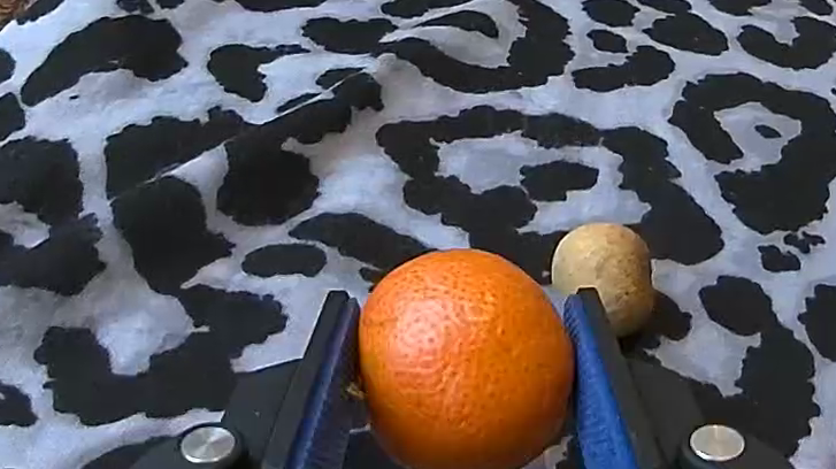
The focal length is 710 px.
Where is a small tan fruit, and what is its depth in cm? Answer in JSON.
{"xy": [606, 260], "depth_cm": 16.2}
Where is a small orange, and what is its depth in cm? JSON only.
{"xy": [466, 347], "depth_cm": 10.0}
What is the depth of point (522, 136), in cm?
22.2
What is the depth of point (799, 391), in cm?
15.8
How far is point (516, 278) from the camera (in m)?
0.111
